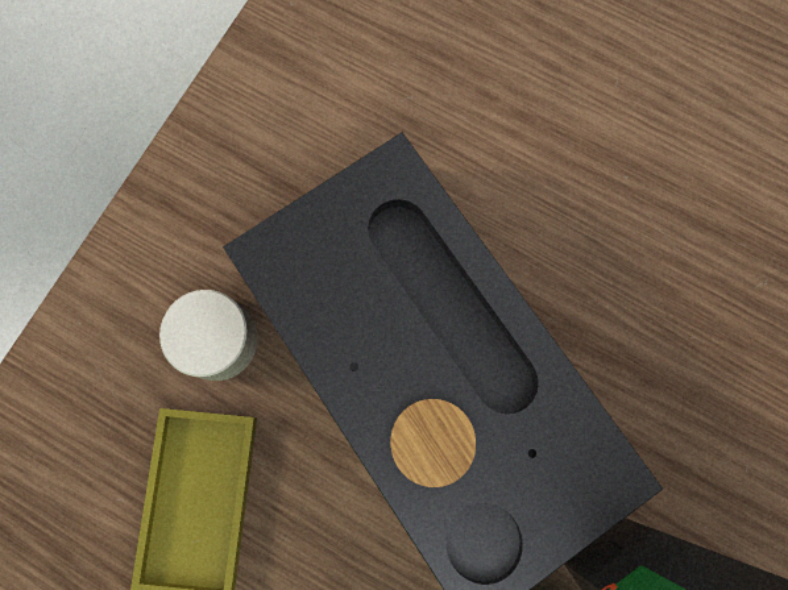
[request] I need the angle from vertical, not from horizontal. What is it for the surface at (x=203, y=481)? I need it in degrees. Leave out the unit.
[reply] 90
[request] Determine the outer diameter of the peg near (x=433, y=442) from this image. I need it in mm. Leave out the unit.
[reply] 39
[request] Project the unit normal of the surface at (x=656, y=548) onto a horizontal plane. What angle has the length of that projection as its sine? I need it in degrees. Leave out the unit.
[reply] 90
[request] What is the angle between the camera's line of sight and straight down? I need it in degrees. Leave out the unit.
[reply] 10
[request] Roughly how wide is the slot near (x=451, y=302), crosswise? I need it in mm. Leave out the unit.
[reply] 30
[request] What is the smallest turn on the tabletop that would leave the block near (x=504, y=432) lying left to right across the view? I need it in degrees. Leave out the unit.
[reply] 56
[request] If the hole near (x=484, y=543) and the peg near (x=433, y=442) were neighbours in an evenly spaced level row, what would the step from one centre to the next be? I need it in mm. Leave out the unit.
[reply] 49
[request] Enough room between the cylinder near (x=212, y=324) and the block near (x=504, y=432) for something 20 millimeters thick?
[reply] no
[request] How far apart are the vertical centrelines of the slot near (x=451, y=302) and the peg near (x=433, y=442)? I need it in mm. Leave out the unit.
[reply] 66
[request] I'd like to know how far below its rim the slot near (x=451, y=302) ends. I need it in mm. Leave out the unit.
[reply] 14
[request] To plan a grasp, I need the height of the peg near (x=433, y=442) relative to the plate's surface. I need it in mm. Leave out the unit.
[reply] 6
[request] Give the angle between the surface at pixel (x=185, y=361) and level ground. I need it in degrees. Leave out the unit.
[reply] 1
